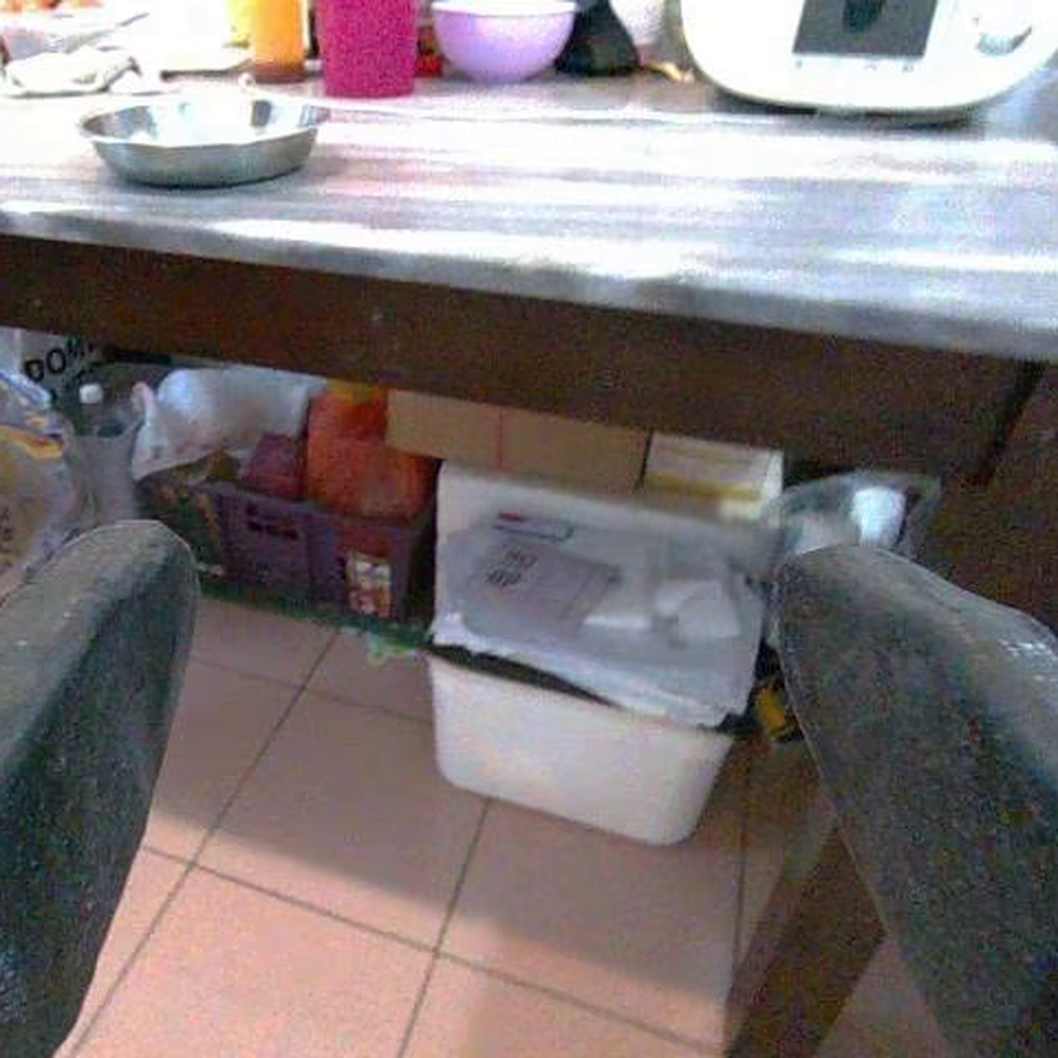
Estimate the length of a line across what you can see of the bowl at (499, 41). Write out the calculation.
Physical size ≈ 11.4 cm
Edges: (439, 41), (565, 41)
Size in pixels = 565 − 439 = 126 px
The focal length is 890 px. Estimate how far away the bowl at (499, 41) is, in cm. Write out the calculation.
Distance = focal length × physical size ÷ size in pixels = 890 × 11.4 ÷ 126 = 80.5 cm
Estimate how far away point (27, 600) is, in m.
0.076
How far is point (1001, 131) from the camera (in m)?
0.633
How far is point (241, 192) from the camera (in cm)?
51.0
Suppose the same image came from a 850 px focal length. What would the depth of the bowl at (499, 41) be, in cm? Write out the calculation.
Distance = focal length × physical size ÷ size in pixels = 850 × 11.4 ÷ 126 = 76.9 cm
